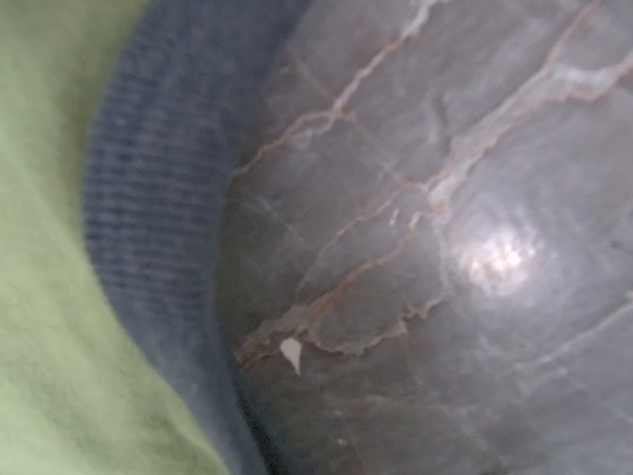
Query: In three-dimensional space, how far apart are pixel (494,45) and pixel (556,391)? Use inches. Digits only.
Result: 2.4
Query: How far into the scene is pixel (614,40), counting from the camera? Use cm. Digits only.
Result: 6.4
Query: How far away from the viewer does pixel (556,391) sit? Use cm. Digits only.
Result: 7.9
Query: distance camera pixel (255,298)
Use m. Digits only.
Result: 0.079
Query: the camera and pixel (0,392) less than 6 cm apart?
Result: no
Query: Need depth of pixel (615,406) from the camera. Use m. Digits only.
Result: 0.079
